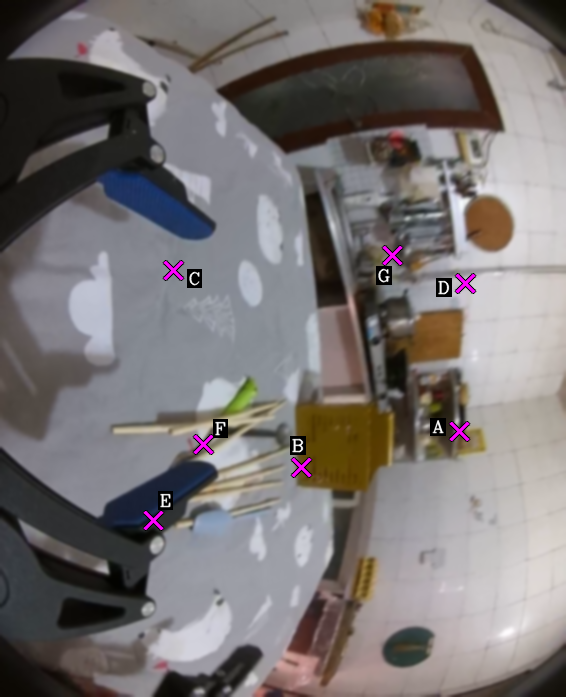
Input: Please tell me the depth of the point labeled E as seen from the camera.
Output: 2.4 inches
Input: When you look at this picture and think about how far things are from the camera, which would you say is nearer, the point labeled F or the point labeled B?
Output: the point labeled F
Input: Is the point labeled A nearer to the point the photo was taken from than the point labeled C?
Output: no
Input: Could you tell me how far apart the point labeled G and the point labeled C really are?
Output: 60.6 inches
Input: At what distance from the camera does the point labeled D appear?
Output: 57.6 inches
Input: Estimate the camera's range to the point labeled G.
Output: 58.3 inches
